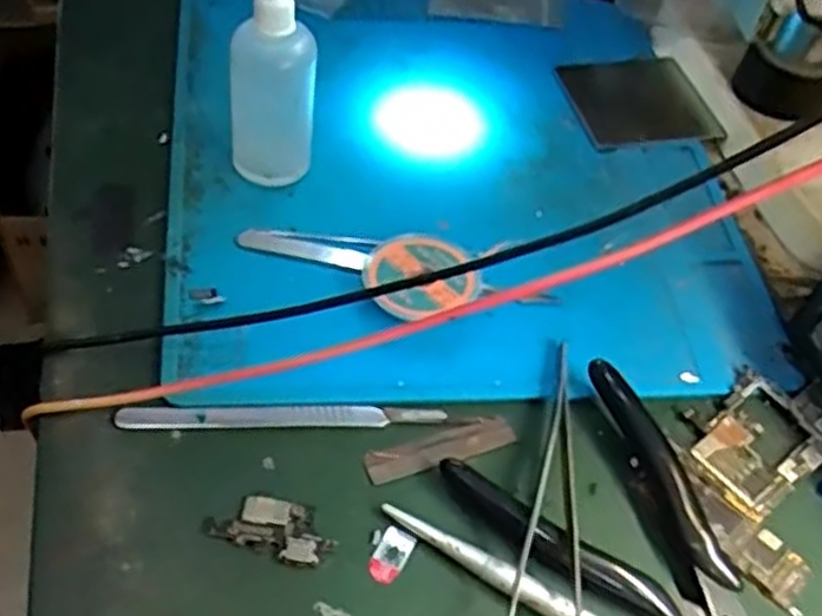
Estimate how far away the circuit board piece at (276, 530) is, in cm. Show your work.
Opposite edges: (203, 521), (319, 563)
True size parallel to the image plane ≈ 4.2 cm
Apparent size = √((319 - 203)² + (563 - 521)²) = 123 px
Focal length ≈ 850 px
Distance = focal length × true size / apparent size = 850 × 4.2 / 123 = 29.0 cm
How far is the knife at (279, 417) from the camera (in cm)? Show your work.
Opposite edges: (113, 419), (447, 419)
True size parallel to the image plane ≈ 12.2 cm
Apparent size = 447 - 113 = 334 px
Distance = focal length × true size / apparent size = 850 × 12.2 / 334 = 31.0 cm
